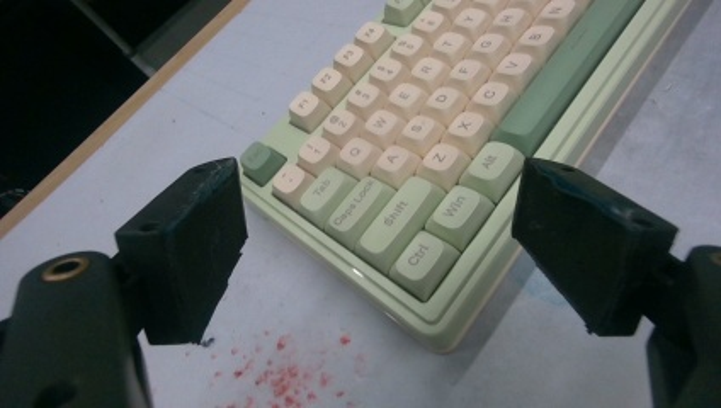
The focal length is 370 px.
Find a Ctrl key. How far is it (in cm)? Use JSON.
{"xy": [429, 257], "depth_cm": 13.3}
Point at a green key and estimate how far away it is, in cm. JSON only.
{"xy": [261, 160], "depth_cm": 18.6}
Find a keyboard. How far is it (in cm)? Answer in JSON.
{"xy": [466, 85], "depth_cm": 16.9}
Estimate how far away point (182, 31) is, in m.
1.489
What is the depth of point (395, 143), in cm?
17.3
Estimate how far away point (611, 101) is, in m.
0.155
